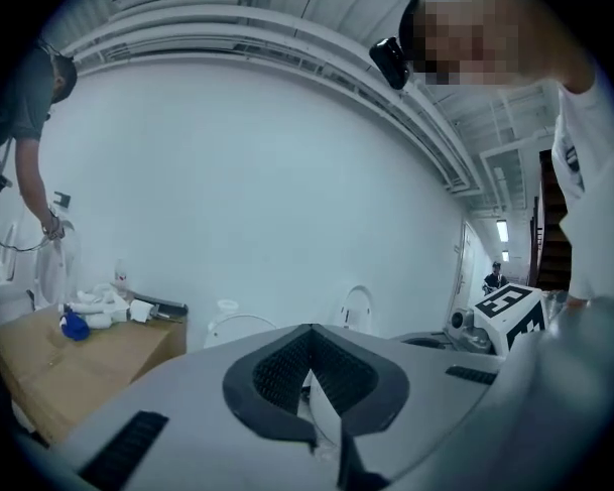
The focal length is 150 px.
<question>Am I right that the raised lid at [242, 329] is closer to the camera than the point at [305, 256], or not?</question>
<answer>yes</answer>
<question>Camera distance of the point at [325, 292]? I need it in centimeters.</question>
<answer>Approximately 100.1 centimeters.</answer>
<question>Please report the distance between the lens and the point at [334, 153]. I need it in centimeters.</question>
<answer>I'd say 104.4 centimeters.</answer>
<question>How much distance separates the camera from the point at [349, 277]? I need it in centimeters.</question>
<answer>Depth: 106.6 centimeters.</answer>
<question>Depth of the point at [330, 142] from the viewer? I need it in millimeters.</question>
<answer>Depth: 1034 millimeters.</answer>
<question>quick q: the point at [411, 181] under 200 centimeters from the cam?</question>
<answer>yes</answer>
